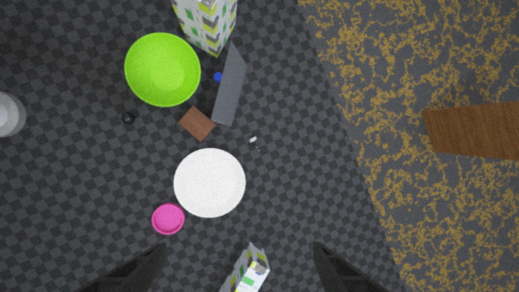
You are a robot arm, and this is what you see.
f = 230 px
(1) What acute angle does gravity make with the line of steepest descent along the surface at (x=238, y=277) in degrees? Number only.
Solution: 1
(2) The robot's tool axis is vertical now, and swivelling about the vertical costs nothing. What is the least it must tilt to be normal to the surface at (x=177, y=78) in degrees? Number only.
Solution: 0
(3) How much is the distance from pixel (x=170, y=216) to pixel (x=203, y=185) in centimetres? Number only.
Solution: 10
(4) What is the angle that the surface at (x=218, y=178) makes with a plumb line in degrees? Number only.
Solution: 90
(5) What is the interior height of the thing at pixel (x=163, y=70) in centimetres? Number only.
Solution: 3
